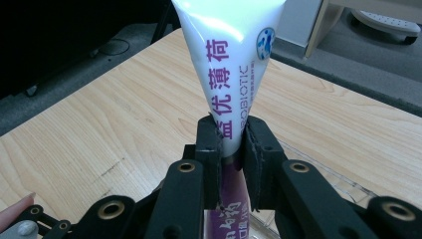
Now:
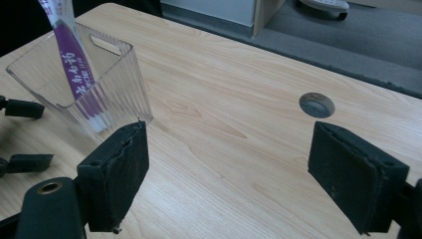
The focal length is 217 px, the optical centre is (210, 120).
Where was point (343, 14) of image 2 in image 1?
[412, 38]
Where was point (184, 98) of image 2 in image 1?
hidden
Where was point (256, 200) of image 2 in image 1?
out of view
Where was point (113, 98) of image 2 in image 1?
out of view
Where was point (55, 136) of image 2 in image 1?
out of view
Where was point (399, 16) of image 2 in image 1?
out of view
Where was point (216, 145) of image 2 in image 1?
out of view
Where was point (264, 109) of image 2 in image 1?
out of view
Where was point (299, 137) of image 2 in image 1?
out of view
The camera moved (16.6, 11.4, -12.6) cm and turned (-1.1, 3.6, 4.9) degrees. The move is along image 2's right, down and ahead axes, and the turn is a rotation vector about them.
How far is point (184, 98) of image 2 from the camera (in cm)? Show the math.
Match in image 1: hidden, so can't triangulate
Depth ≈ 33.1 cm
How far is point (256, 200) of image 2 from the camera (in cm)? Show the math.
Match in image 1: out of view, so can't triangulate
Depth ≈ 23.6 cm
